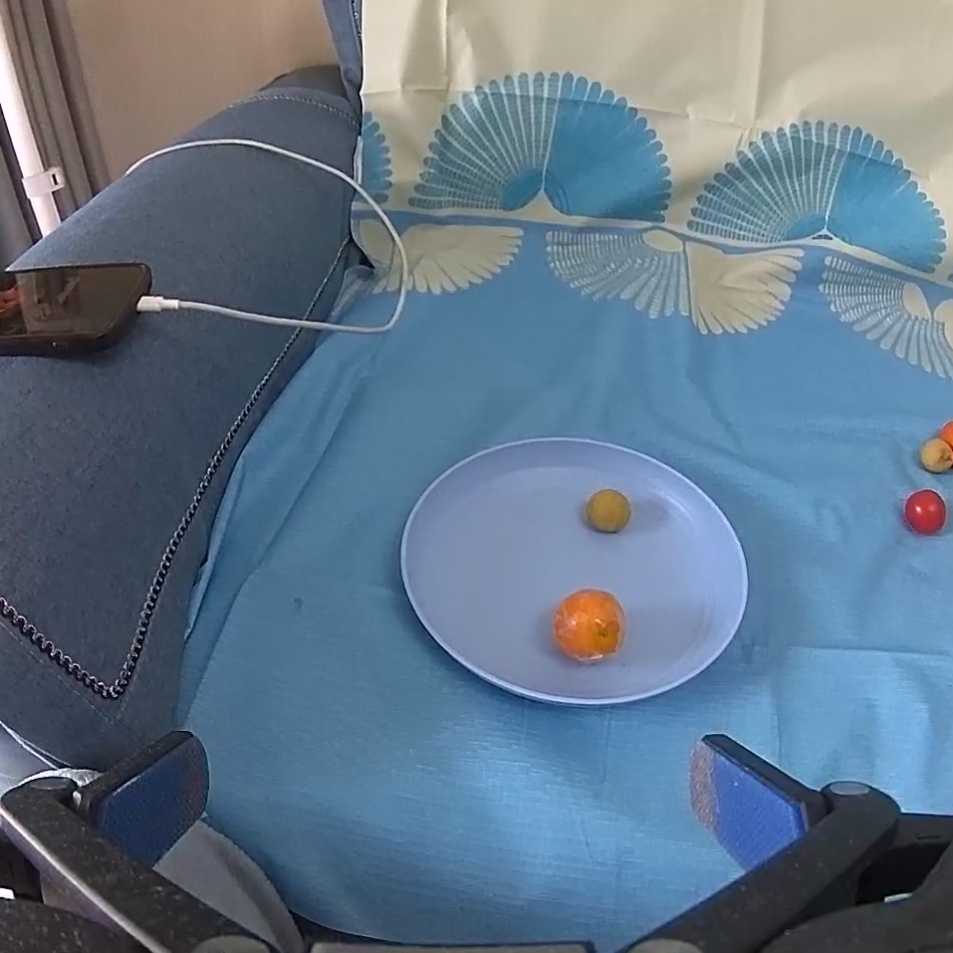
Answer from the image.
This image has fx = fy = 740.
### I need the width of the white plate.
199mm

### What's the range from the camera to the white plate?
445mm

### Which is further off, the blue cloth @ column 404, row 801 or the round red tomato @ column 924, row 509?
the round red tomato

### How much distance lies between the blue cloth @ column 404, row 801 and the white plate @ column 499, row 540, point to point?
170mm

